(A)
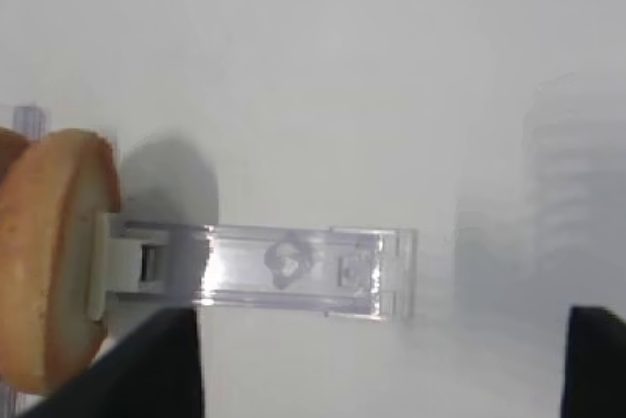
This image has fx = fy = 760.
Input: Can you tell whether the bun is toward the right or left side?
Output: left
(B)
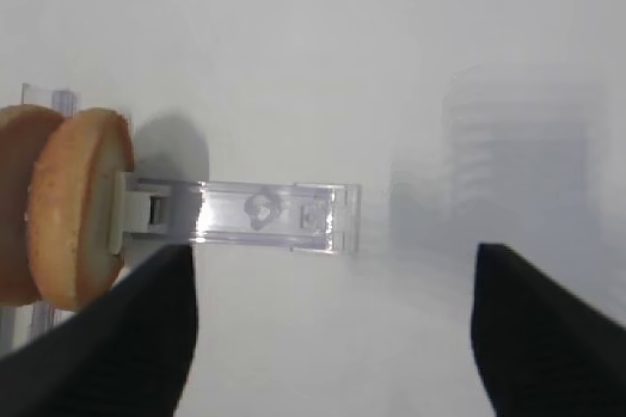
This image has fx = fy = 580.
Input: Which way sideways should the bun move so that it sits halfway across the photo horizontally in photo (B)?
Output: right
